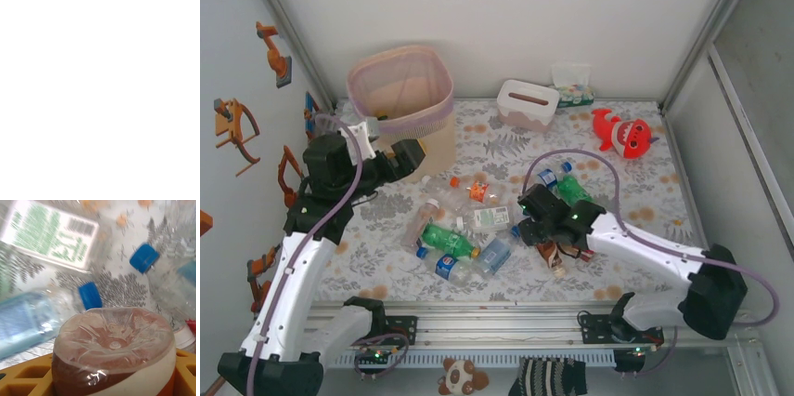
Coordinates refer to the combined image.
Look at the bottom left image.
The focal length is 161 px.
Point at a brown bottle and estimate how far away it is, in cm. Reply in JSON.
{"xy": [114, 359], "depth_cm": 5.4}
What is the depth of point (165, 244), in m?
0.214
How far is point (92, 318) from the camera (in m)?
0.081
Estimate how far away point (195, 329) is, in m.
0.176
